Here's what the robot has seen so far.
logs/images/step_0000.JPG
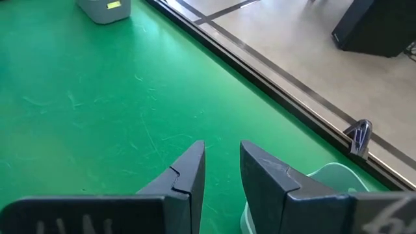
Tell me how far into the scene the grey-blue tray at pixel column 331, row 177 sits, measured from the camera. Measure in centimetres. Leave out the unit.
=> 27.9
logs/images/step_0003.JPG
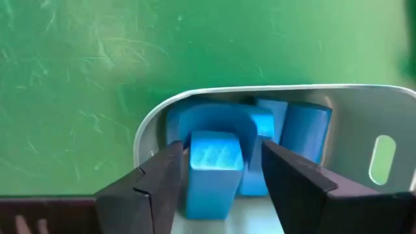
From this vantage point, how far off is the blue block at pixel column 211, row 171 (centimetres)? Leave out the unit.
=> 11.2
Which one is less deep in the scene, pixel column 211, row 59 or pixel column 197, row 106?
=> pixel column 197, row 106
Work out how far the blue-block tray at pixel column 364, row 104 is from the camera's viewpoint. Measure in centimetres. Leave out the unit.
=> 13.8
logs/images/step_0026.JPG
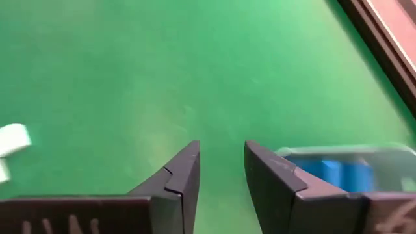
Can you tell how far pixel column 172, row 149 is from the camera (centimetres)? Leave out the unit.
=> 27.4
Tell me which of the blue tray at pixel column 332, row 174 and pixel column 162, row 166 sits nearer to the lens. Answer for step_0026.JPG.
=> blue tray at pixel column 332, row 174
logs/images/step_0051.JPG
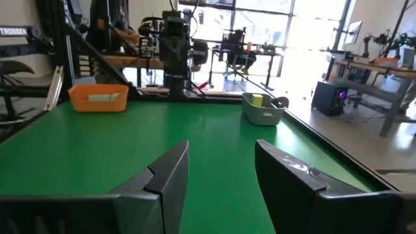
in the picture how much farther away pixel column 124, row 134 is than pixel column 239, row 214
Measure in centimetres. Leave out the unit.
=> 14.7
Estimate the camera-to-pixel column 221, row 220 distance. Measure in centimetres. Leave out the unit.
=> 27.7
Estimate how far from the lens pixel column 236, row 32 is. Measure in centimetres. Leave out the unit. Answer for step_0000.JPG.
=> 212.0
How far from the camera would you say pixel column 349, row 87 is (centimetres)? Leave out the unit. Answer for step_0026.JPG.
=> 28.3
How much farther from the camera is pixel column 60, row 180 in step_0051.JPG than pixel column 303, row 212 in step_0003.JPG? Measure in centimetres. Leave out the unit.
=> 23.2
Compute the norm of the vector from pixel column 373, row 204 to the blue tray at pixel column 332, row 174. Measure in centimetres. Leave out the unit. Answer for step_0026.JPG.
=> 22.1
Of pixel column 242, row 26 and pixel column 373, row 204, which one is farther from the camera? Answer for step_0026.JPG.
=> pixel column 242, row 26
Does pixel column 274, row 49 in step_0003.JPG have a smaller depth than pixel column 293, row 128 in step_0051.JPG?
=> Yes
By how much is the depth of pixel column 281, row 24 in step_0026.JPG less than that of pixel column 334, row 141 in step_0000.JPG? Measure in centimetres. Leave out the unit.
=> 5.4
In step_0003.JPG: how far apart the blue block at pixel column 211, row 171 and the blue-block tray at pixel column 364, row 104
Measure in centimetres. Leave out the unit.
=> 11.3
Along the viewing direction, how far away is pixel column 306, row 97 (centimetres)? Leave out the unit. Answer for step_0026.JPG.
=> 28.1
